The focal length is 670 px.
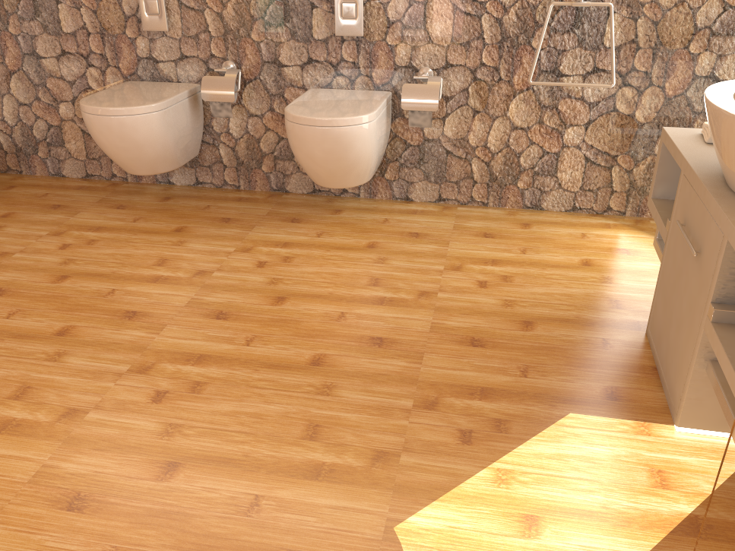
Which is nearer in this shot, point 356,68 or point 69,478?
point 69,478

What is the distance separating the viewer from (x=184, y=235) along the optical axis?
2806 mm

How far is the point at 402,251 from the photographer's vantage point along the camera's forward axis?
2663 millimetres

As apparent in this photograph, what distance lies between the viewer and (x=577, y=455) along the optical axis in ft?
5.35

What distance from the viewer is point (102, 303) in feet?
7.55

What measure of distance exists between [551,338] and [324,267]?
0.89 meters

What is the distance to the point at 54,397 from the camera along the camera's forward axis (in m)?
1.84

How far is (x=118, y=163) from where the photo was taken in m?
2.91

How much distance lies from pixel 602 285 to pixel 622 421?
770mm

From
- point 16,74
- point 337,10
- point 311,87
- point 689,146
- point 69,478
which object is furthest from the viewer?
point 16,74

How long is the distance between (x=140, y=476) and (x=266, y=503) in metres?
0.32

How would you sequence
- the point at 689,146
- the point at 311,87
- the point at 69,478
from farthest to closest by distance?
the point at 311,87 → the point at 689,146 → the point at 69,478

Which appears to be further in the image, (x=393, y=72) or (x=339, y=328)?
(x=393, y=72)

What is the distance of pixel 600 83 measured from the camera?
2631 mm

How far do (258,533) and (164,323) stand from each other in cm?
96

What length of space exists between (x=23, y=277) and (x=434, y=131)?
1748mm

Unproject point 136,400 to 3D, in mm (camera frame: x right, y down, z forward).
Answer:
(-626, 340, 1823)

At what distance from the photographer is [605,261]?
2.58m

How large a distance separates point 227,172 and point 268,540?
2.17 m

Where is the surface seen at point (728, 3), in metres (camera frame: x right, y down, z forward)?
(1.35, -1.01, 2.52)

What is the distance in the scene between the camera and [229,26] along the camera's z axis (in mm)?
2925

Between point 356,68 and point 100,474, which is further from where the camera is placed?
point 356,68

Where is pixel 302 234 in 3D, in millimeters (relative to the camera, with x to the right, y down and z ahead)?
(-270, -172, 2818)
